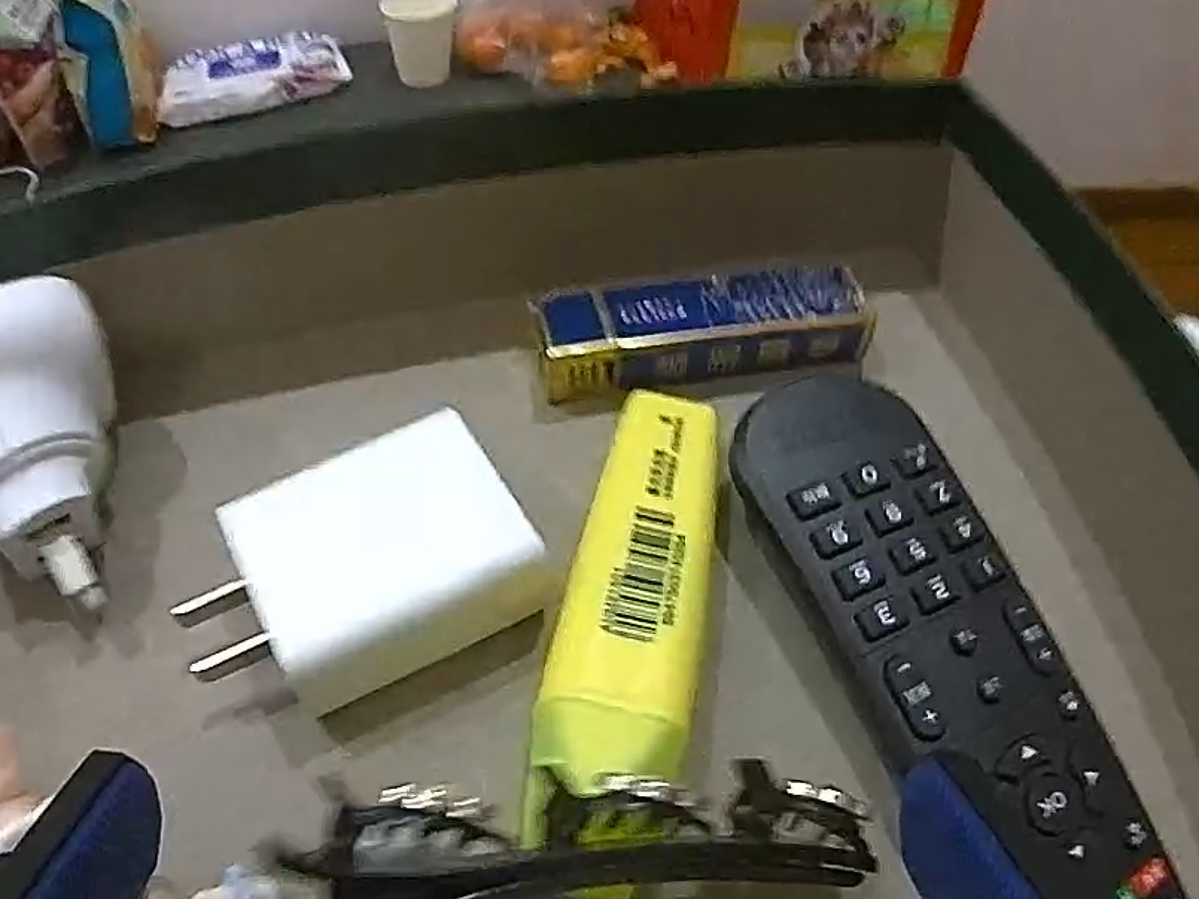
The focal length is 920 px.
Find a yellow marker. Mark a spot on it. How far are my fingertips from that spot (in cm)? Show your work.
Where the fingertips would meet: at (522, 738), depth ≈ 13.1 cm
Yellow marker: at (621, 670), depth ≈ 15.2 cm
Forward = object depth − fingertip depth = 15.2 − 13.1 = 2.1 cm
Right of the fingertips ≈ 1.7 cm
Down from the fingertips ≈ -0.6 cm
Total distance = √(forward² + right² + down²) = √(2.1² + 1.7² + (-0.6)²) = 2.8 cm
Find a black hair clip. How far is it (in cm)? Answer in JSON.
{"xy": [407, 865], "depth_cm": 12.5}
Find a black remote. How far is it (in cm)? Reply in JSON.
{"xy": [903, 575], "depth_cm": 16.2}
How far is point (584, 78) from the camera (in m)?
0.841
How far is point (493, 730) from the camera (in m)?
0.166
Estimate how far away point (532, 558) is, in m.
0.159
